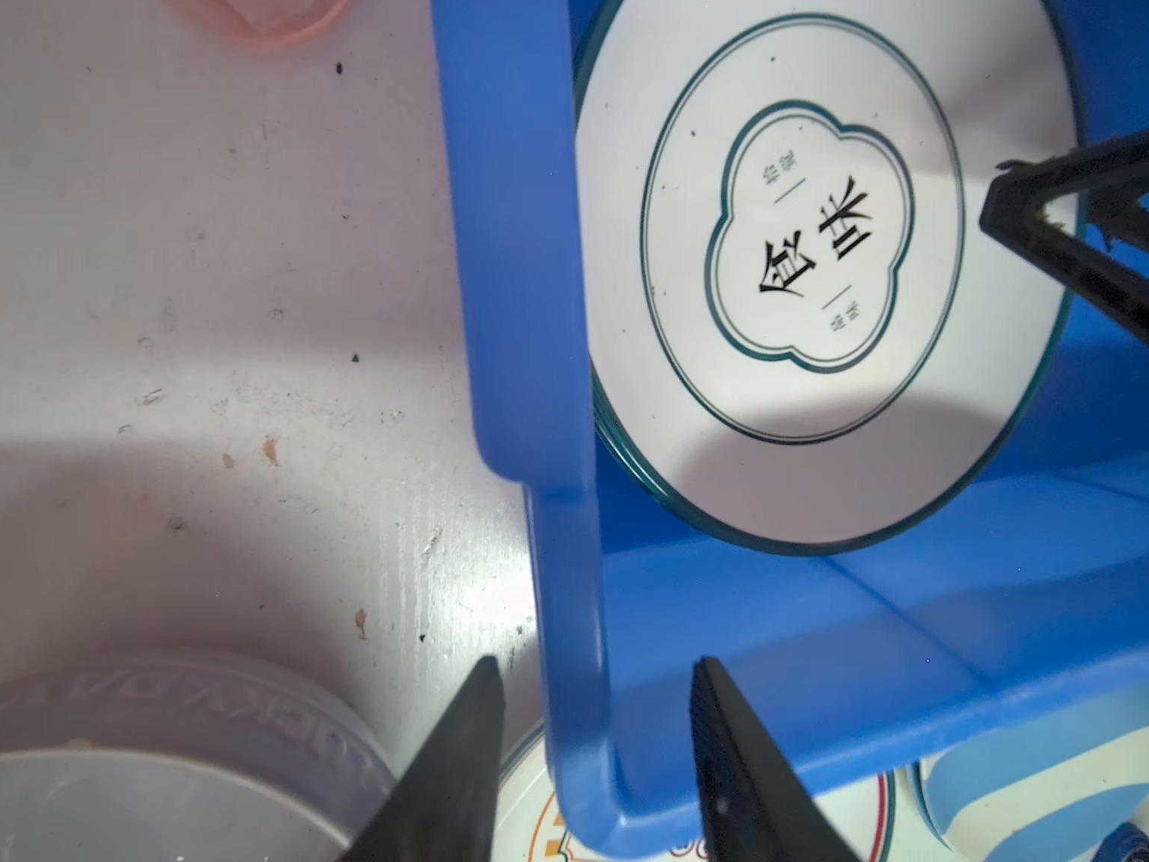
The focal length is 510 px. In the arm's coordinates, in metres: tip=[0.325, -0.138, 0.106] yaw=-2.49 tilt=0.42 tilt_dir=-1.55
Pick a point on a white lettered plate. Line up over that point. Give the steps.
White lettered plate: pixel (822, 340)
Spot straight below the gripper: (593, 694)
Offset right in the image ≈ 0.101 m
Offset up in the image ≈ 0.060 m
Image right, in the arm's axes = (cos(yaw), sin(yaw)) = (cos(-2.49), sin(-2.49)) = (-0.795, -0.606)
Image up, in the arm's axes = (-sin(yaw), cos(yaw)) = (0.606, -0.795)
Move = offset right · image right + offset up · image up = 0.101 · (-0.795, -0.606) + 0.060 · (0.606, -0.795) = (-0.044, -0.109) m
Goal = tip + move = (0.325, -0.138) + (-0.044, -0.109) = (0.281, -0.247) m
Distance to move = √((-0.044)² + (-0.109)²) = 0.118 m
Lined up before moving (within 0.02 m)? 0.118 ≥ 0.02, so no
